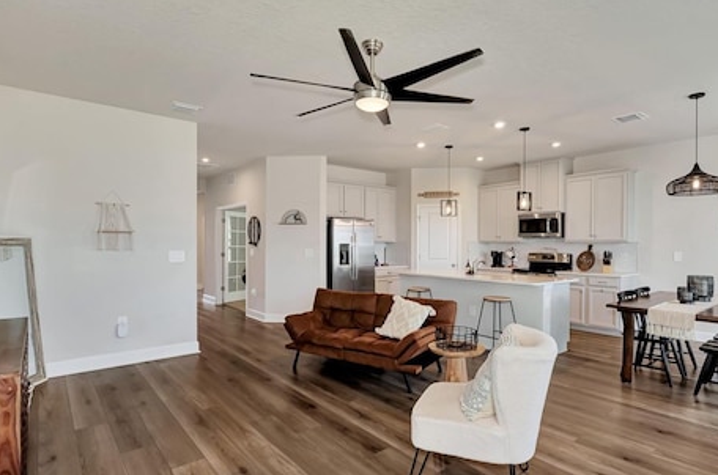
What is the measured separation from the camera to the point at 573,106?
4352mm

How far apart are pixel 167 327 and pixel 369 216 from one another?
4121 mm

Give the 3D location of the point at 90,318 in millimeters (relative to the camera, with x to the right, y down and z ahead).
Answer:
(-2761, 838, 4492)

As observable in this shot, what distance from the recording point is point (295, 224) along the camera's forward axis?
269 inches

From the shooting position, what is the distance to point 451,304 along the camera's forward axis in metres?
4.19

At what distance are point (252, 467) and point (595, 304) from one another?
17.8ft

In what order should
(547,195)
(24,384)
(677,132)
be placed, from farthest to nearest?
(547,195) → (677,132) → (24,384)

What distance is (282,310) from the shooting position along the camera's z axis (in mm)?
6840

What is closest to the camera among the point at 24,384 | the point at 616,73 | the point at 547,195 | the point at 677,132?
the point at 24,384

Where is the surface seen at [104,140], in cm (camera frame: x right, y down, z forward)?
(-264, -100, 455)

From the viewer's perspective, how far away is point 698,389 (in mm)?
3628

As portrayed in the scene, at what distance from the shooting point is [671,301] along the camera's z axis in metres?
4.16

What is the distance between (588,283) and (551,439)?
158 inches

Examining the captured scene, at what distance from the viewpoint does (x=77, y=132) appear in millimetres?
4394

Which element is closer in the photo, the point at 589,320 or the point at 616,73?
the point at 616,73

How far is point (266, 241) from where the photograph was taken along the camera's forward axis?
22.4 feet

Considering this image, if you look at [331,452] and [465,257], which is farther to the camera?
[465,257]

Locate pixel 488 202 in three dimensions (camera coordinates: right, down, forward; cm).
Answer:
(240, -65, 782)

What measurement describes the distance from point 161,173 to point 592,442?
15.8 feet

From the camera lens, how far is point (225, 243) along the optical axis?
8758mm

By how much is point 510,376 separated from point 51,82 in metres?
4.41

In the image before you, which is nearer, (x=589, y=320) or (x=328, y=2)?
(x=328, y=2)

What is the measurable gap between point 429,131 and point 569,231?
3.02 metres
